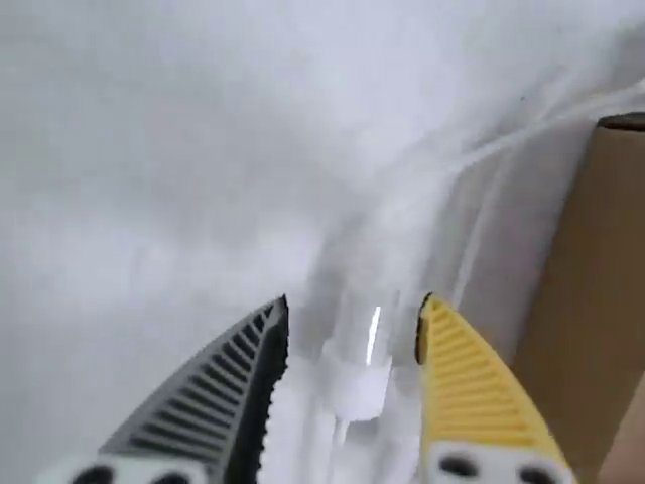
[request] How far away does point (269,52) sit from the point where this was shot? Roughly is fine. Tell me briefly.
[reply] Point (269,52) is at a depth of 0.13 meters.
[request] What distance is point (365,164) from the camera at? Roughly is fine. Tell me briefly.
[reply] Point (365,164) appears at a camera distance of 0.14 meters.
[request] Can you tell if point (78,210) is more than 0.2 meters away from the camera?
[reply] No
